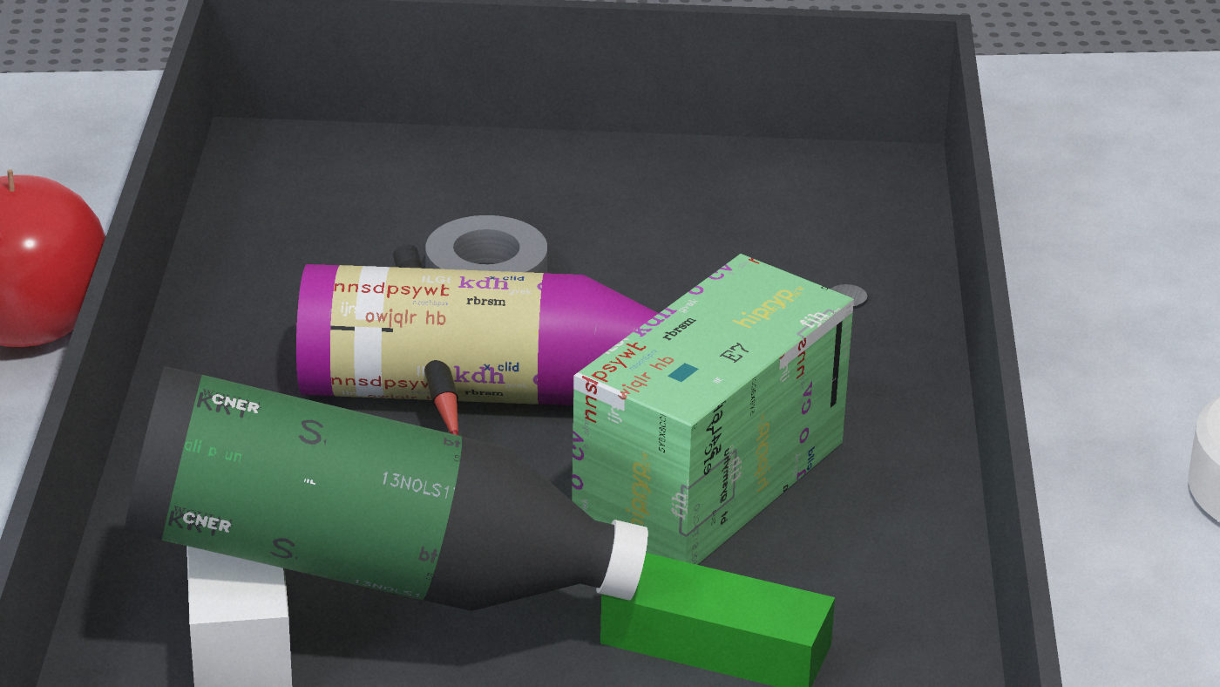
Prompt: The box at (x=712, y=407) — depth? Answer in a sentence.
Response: The scene depth at the box at (x=712, y=407) is 1196mm.

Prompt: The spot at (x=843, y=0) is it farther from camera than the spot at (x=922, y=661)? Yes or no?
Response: yes

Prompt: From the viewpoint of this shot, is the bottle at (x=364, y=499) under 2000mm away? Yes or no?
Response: yes

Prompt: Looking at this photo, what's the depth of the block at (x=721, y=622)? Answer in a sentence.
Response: The camera's distance to the block at (x=721, y=622) comes out to 1164mm.

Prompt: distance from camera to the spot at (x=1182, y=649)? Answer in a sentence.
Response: The scene depth at the spot at (x=1182, y=649) is 1200mm.

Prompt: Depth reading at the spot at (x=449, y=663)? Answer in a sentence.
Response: The camera's distance to the spot at (x=449, y=663) comes out to 1178mm.

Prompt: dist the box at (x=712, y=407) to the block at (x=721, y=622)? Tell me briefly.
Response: Straight-line distance, the box at (x=712, y=407) to the block at (x=721, y=622): 91mm.

